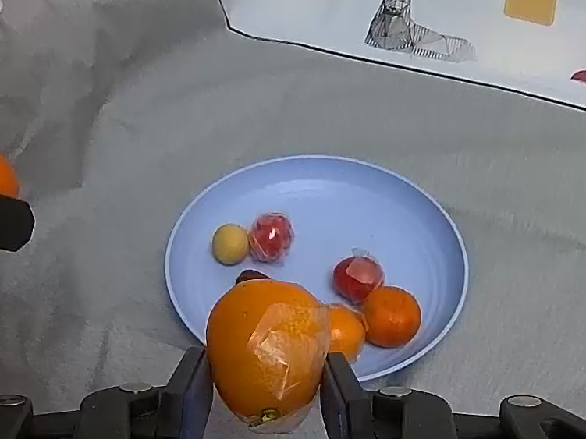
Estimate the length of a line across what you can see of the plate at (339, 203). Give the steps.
Physical span ≈ 19.8 cm
Opposite edges: (175, 225), (464, 296)
Apparent span = sqrt((464 - 175)^2 + (296 - 225)^2) = 298 px
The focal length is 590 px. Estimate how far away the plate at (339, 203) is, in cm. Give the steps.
Depth = focal length * physical span / apparent span = 590 * 19.8 / 298 = 39.2 cm
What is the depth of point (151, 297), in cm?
37.9
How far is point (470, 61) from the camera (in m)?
0.586
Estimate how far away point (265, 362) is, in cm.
12.8
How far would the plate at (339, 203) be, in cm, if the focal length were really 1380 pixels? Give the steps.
Depth = focal length * physical span / apparent span = 1380 * 19.8 / 298 = 91.7 cm
